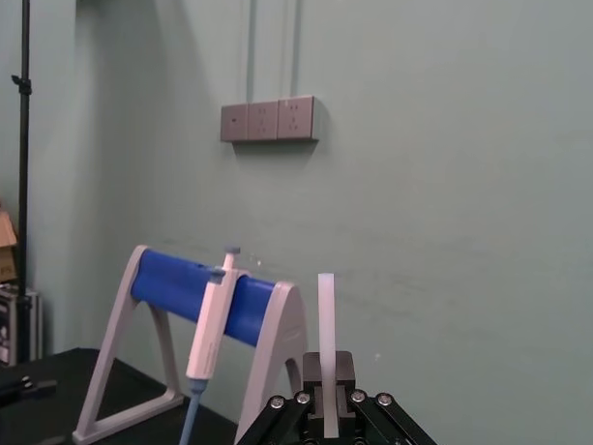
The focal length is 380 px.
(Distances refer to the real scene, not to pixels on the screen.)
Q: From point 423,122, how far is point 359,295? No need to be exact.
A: 355 mm.
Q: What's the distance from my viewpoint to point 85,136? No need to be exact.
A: 1348 mm.
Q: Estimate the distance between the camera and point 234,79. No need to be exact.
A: 946 mm.
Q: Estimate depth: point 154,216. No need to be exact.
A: 1137 mm.
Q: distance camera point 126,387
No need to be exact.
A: 681 mm.
